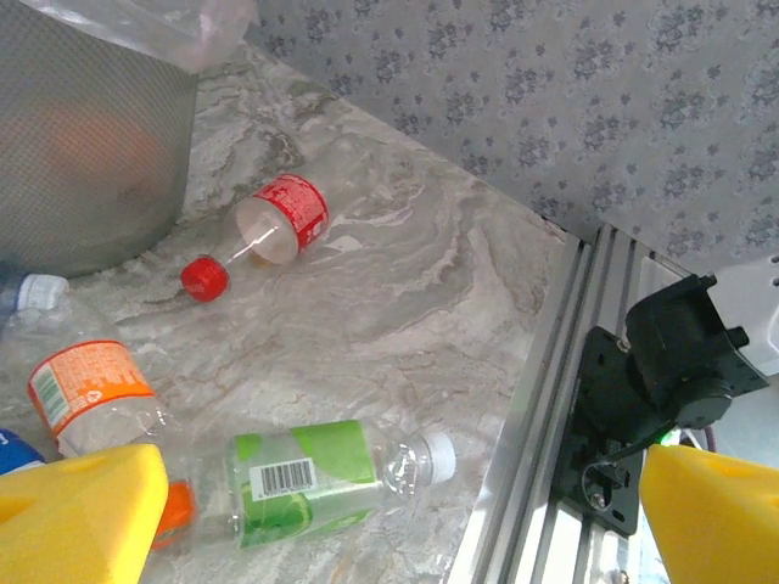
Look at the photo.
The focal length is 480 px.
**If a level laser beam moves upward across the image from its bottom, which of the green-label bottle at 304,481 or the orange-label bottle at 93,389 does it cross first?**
the green-label bottle

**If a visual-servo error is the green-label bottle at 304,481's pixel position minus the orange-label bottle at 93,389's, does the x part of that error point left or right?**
right

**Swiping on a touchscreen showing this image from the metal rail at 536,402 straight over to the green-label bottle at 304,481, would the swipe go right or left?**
left

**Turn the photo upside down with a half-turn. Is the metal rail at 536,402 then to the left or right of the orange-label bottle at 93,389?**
left

